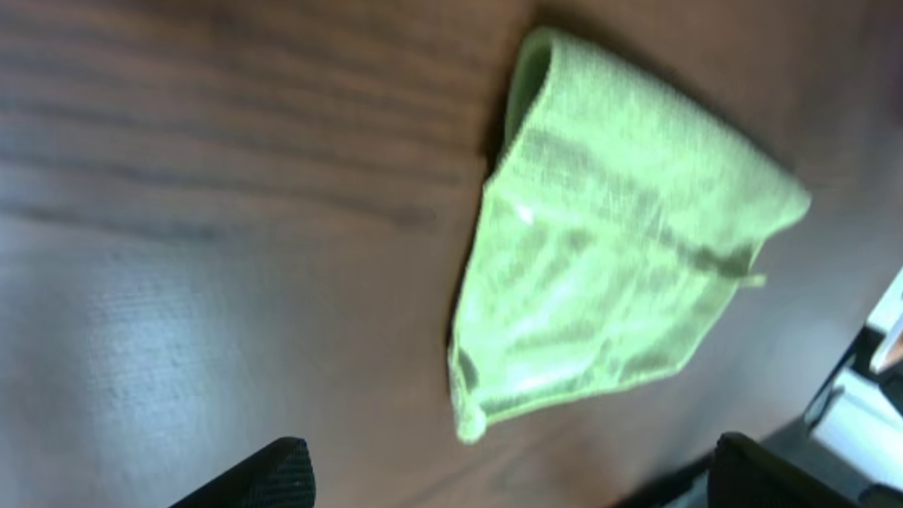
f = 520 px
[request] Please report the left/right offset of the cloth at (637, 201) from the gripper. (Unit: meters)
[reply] Right by 0.082 metres.
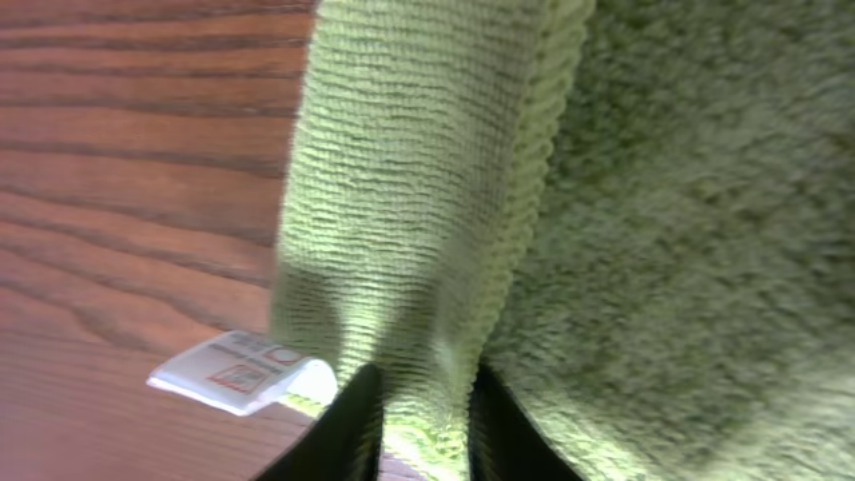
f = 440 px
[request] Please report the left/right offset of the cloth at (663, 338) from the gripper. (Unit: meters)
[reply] Right by 0.046 metres.
